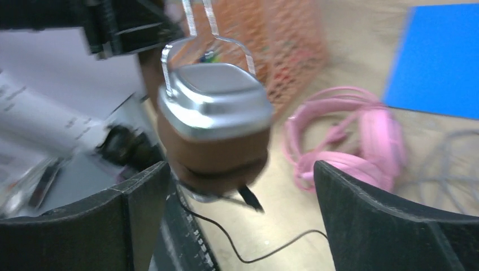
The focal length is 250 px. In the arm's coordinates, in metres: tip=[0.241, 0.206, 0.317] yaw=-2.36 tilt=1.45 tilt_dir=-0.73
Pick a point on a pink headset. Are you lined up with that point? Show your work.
Pink headset: pixel (374, 165)
Spot straight below the gripper: (255, 176)
Error right in the picture ≈ 0.090 m
Error up in the picture ≈ 0.071 m
Picture right, in the arm's axes = (cos(yaw), sin(yaw)) = (cos(-2.36), sin(-2.36)) = (-0.710, -0.704)
Picture up, in the arm's axes = (-sin(yaw), cos(yaw)) = (0.704, -0.710)
Move = error right · picture right + error up · picture up = 0.090 · (-0.710, -0.704) + 0.071 · (0.704, -0.710) = (-0.014, -0.114) m
Target = tip + move = (0.241, 0.206) + (-0.014, -0.114) = (0.227, 0.092) m
Length of the move = √((-0.014)² + (-0.114)²) = 0.115 m
Lined up (within 0.02 m)? 0.115 ≥ 0.02, so no
